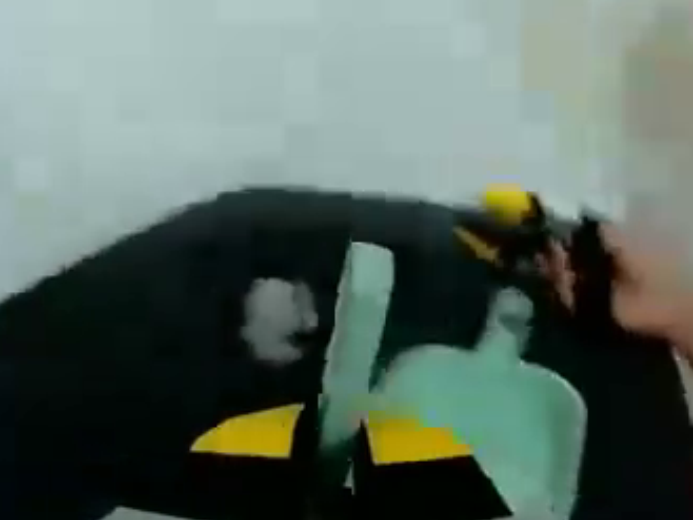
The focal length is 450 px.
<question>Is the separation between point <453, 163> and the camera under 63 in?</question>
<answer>Yes.</answer>
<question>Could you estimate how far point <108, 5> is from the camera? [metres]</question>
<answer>Close to 0.48 m.</answer>
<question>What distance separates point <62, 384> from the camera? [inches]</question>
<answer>Around 12 in.</answer>
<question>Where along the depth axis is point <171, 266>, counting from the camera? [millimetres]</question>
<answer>Depth: 524 mm.</answer>
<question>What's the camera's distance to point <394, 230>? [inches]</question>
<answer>Its depth is about 24 in.</answer>
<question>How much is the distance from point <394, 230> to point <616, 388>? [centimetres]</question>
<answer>Looks like 38 cm.</answer>
